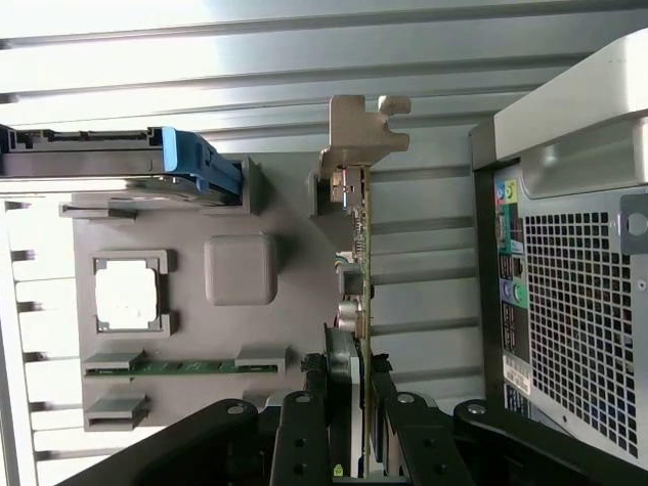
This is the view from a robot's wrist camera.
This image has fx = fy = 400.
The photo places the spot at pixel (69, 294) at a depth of 31 cm.
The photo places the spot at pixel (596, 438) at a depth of 20 cm.
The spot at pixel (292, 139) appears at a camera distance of 31 cm.
